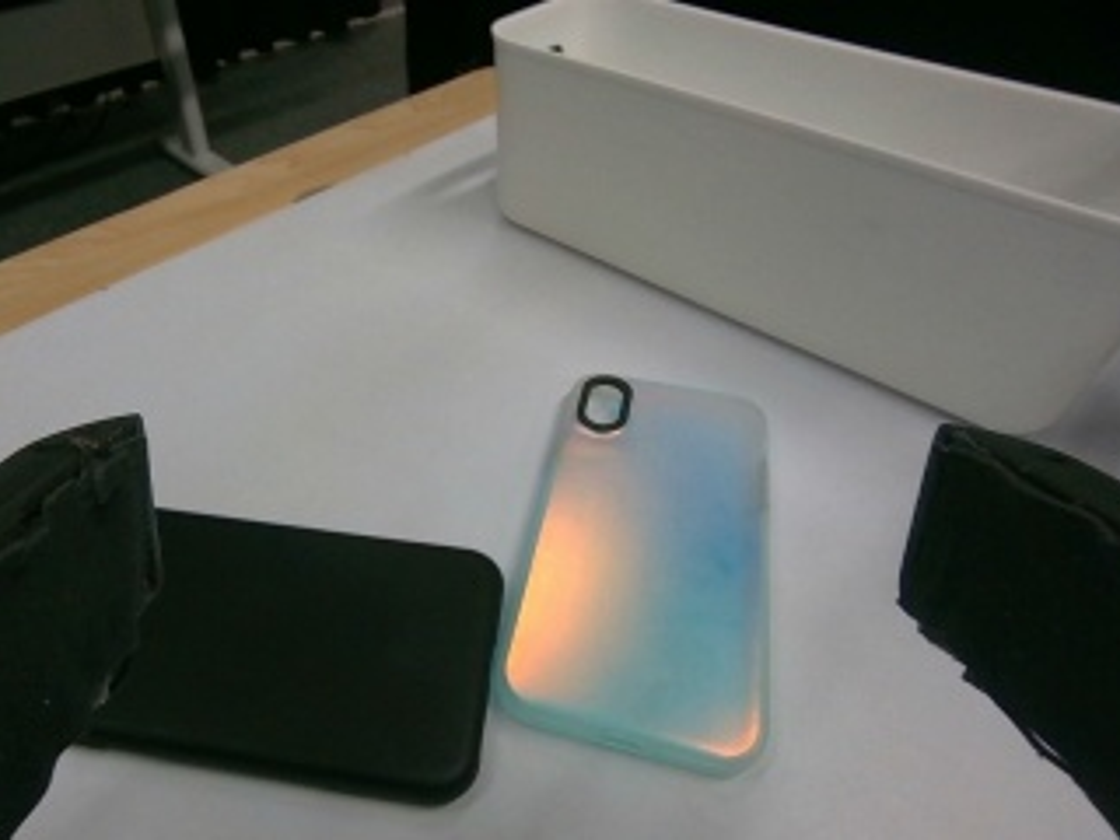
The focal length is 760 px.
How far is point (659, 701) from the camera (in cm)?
21.5
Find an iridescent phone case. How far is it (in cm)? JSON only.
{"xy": [645, 572], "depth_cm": 24.7}
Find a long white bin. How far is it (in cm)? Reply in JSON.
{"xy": [841, 194], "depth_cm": 27.3}
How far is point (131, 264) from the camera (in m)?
0.412
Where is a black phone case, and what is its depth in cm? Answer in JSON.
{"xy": [299, 652], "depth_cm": 21.5}
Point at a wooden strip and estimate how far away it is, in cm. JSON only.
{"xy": [71, 267], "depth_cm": 40.8}
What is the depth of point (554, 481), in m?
0.274
